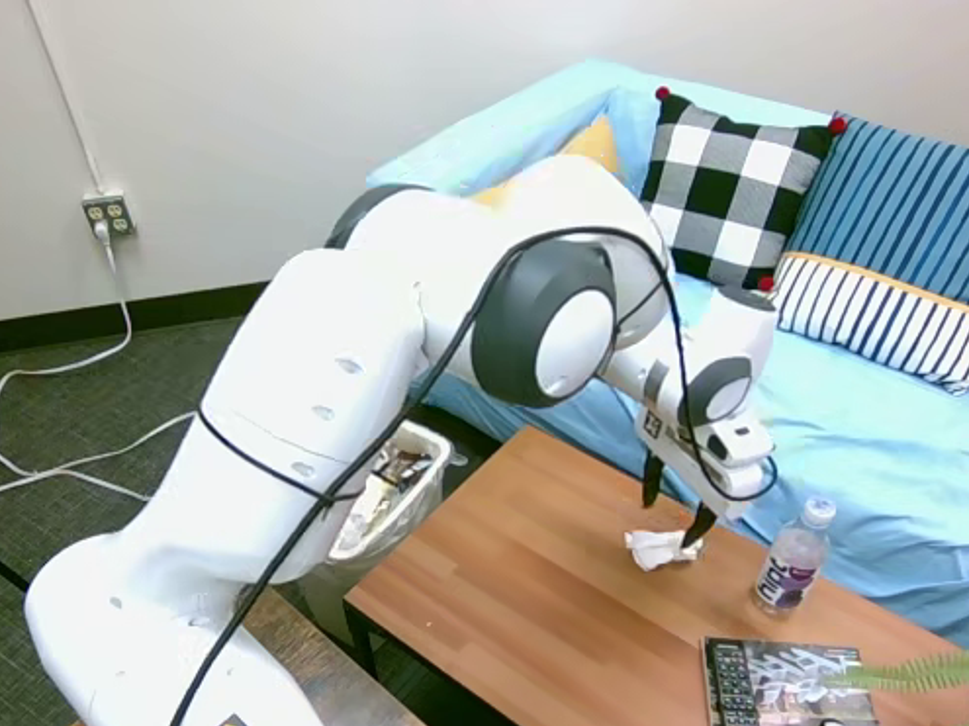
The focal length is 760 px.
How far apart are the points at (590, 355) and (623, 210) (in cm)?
13.6
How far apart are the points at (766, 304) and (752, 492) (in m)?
0.221
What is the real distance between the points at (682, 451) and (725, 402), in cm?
16.3
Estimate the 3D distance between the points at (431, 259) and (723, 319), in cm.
44.8
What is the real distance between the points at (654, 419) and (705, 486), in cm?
12.1
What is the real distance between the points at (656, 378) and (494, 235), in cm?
38.6
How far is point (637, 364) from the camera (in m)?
0.817
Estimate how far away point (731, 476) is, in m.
0.879
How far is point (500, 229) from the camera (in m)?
0.473
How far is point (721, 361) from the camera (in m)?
0.784
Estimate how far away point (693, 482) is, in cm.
95.3
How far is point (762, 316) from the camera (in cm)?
80.8
